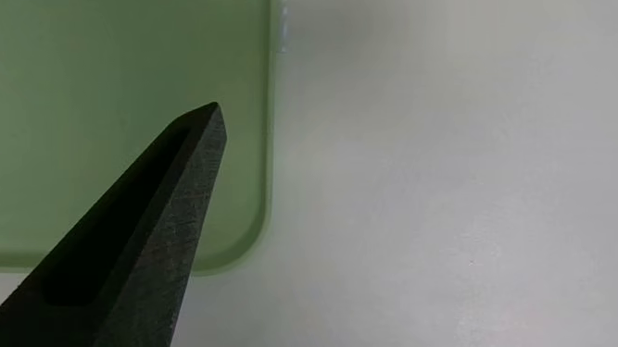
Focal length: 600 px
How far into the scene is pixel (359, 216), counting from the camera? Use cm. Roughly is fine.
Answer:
Around 31 cm.
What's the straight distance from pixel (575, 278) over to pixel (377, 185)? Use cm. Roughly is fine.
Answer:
Looks like 12 cm.
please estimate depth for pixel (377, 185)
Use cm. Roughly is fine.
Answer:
Estimated at 30 cm.
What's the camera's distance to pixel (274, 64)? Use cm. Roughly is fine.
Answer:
I'd estimate 30 cm.
